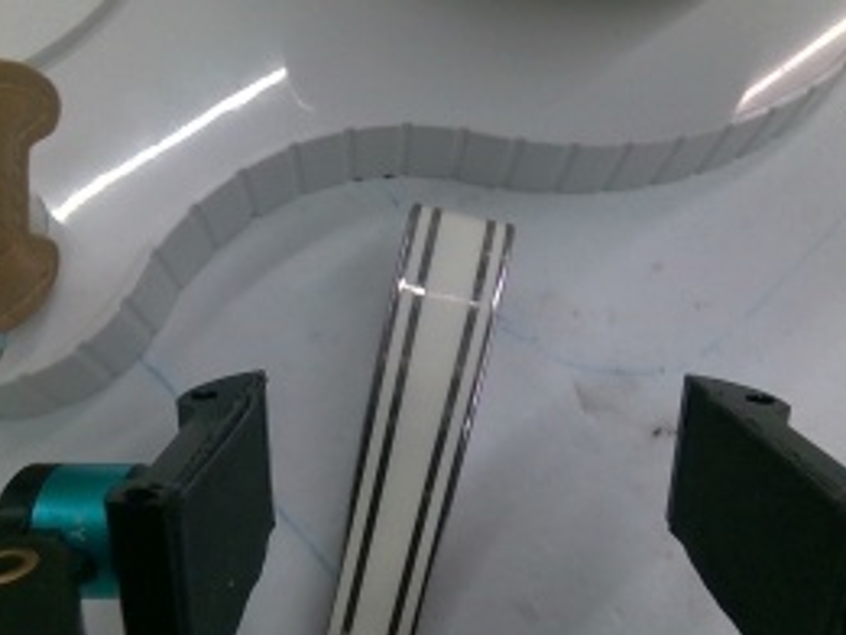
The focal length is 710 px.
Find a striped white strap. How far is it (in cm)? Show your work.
Pixel: (455, 251)
Edge pixels: (368, 421), (463, 441)
Span in the image = √((463 − 368)² + (441 − 421)²) = 97 px
Actual span ≈ 1.5 cm
Distance = focal length × actual span ÷ span in the image = 710 × 1.5 ÷ 97 = 11.0 cm
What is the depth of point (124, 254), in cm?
11.8
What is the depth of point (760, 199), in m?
0.143
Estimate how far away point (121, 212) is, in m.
0.120
